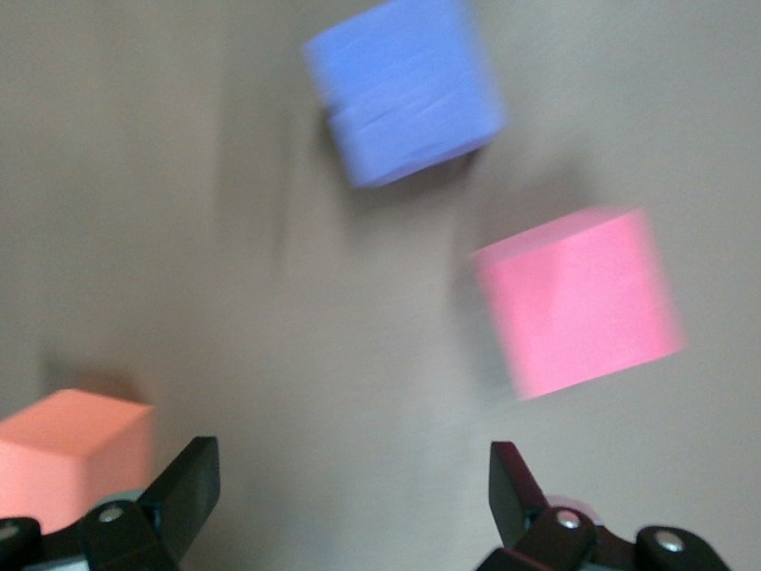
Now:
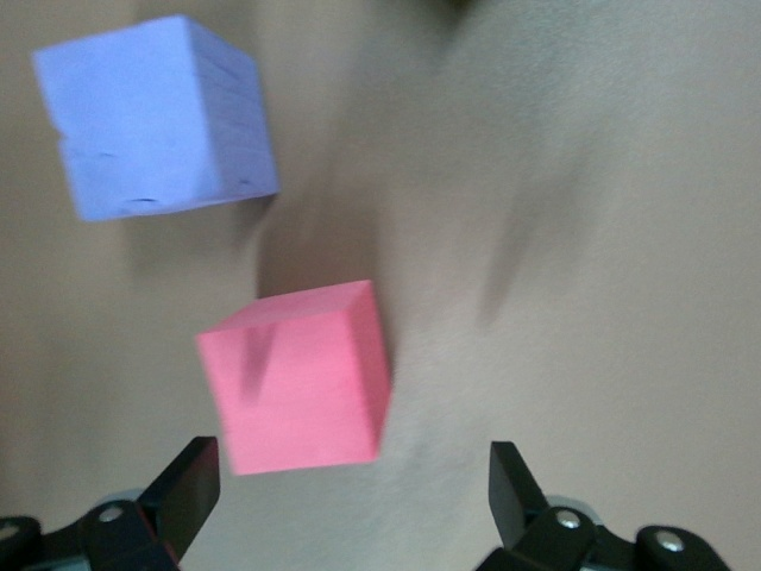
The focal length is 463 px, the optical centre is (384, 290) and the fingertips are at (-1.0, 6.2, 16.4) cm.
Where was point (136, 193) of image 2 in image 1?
[420, 142]
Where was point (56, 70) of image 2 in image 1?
[339, 46]
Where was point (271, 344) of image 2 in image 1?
[559, 265]
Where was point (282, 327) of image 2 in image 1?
[568, 248]
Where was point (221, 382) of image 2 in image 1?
[515, 306]
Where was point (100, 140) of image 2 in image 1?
[380, 103]
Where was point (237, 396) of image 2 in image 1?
[531, 317]
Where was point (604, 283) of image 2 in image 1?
out of view
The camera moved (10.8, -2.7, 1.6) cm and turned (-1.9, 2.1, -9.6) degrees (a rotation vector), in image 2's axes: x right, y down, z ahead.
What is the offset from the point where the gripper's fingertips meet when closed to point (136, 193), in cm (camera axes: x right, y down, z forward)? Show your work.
In image 1: (420, 142)
Lens distortion: small
With the camera's turn undone = (420, 142) rotated by (1.9, -2.1, 9.6) degrees = (429, 132)
Disparity in x = 429 − 136 = 293 px
Pixels from centre = 429 − 384 = 45 px
Depth = (focal length × move right − pixels from centre × move ahead) / disparity = (463 × 10.8 − 45 × 1.6) / 293 = (5000.4 − 72) / 293 = 4928.4 / 293 = 16.8 cm
Right of the camera = (x − centre x) × depth / focal length = (136 − 384) × 16.8 / 463 = -9.0 cm
Down from the camera = (y − centre y) × depth / focal length = (193 − 290) × 16.8 / 463 = -3.5 cm
From the fingertips = (right, down, depth) − fingertips = (-9.0, -3.5, 16.8) − (-1.0, 6.2, 16.4) = (-8.0, -9.7, 0.4) cm
Between the fingers? no
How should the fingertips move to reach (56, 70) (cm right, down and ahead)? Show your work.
In image 1: (339, 46)
Lens distortion: small
With the camera's turn undone = (339, 46) rotated by (1.9, -2.1, 9.6) degrees = (364, 20)
Disparity in x = 364 − 56 = 308 px
Pixels from centre = 364 − 384 = -20 px
Depth = (focal length × move right − pixels from centre × move ahead) / disparity = (463 × 10.8 − (-20) × 1.6) / 308 = (5000.4 − (-32)) / 308 = 5032.4 / 308 = 16.3 cm
Right of the camera ≈ -11.7 cm
Down from the camera ≈ -7.8 cm
From the fingertips = (right, down, depth) − fingertips = (-11.7, -7.8, 16.3) − (-1.0, 6.2, 16.4) = (-10.7, -14.0, -0.1) cm
Between the fingers? no
